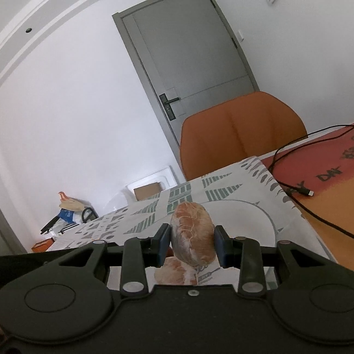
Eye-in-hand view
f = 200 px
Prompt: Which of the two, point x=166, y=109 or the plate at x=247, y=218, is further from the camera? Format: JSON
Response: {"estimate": "point x=166, y=109"}

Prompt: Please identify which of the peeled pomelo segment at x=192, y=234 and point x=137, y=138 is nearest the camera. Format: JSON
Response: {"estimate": "peeled pomelo segment at x=192, y=234"}

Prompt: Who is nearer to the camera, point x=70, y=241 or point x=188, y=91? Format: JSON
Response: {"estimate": "point x=70, y=241"}

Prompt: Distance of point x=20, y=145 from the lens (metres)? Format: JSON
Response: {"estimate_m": 1.86}

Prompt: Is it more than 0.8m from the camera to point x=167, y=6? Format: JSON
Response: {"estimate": true}

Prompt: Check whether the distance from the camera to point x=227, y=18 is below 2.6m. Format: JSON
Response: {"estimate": true}

